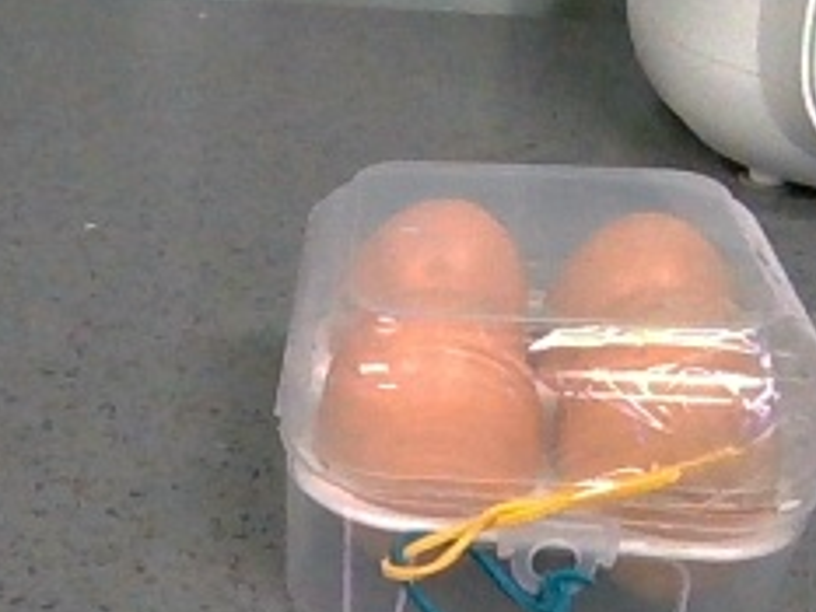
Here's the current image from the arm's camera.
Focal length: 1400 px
Not the length, the width: how wide is the egg at (432, 414)? Answer in centimeters. Answer in JSON.
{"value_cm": 4.0}

Tell me how far into the scene the egg at (432, 414) sits, measured from the camera. Answer in centimeters. Answer in JSON.
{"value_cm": 24.6}

